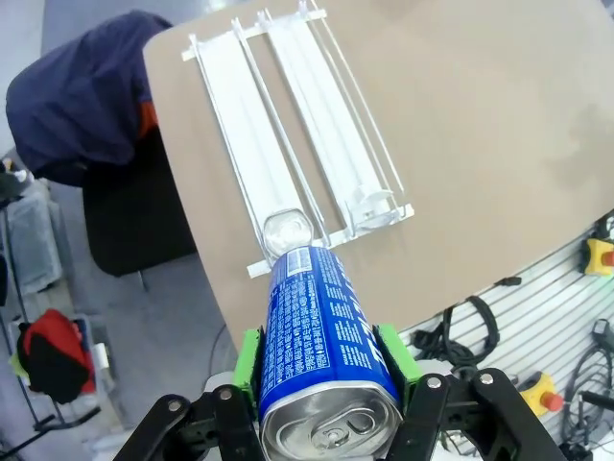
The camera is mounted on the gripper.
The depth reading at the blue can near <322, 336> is 11.9 cm.
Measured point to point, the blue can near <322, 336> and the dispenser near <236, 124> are 43.2 cm apart.
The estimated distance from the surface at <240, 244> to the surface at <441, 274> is 29.6 cm.
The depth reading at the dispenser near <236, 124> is 47.7 cm.
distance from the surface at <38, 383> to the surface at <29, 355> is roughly 12.6 cm
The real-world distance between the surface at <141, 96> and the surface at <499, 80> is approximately 88.2 cm.
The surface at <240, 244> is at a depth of 47.5 cm.
